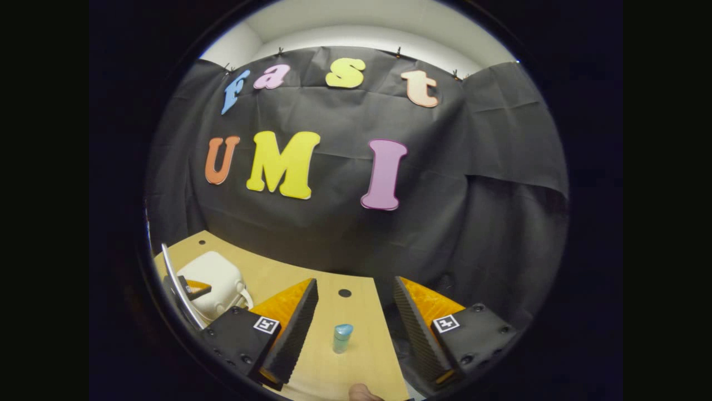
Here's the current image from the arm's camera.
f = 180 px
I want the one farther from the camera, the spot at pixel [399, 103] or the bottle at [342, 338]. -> The spot at pixel [399, 103].
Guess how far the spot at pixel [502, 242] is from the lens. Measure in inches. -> 23.8 in.
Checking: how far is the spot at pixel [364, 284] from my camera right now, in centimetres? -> 78.2 cm.
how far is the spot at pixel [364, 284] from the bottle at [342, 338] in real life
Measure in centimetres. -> 47.9 cm.
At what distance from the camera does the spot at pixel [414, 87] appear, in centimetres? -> 64.5 cm.
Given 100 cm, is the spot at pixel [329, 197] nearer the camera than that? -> Yes.
